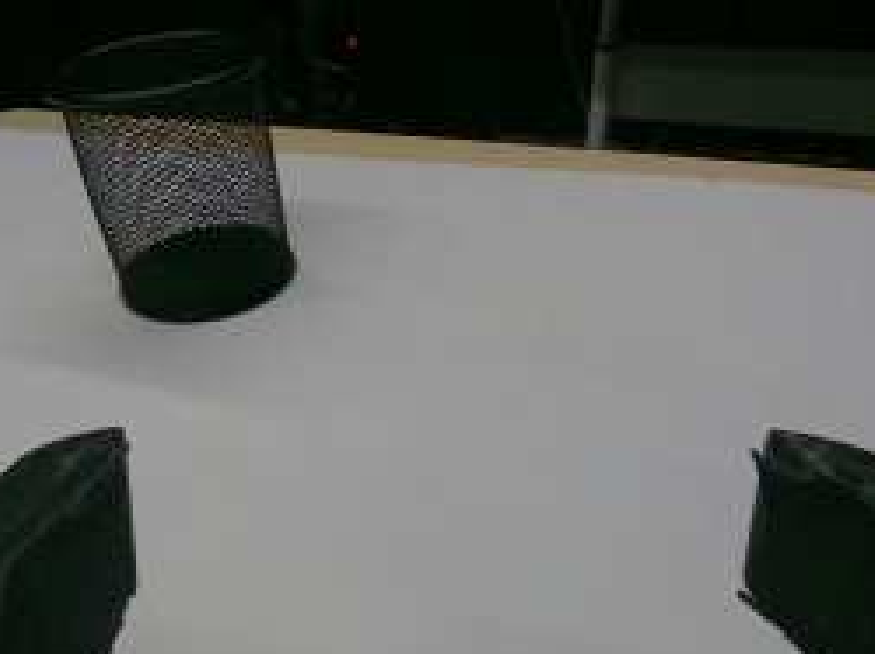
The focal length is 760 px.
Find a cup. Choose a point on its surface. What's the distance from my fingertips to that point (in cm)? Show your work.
Where the fingertips would meet: pixel (433, 462), depth ≈ 11.2 cm
Cup: pixel (159, 96), depth ≈ 26.9 cm
Forward = object depth - fingertip depth = 26.9 - 11.2 = 15.7 cm
Right of the fingertips ≈ -8.5 cm
Down from the fingertips ≈ -12.1 cm
Distance = √(forward² + right² + down²) = √(15.7² + (-8.5)² + (-12.1)²) = 21.6 cm
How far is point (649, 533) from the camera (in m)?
0.221
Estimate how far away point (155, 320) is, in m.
0.335
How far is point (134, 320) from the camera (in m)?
0.337
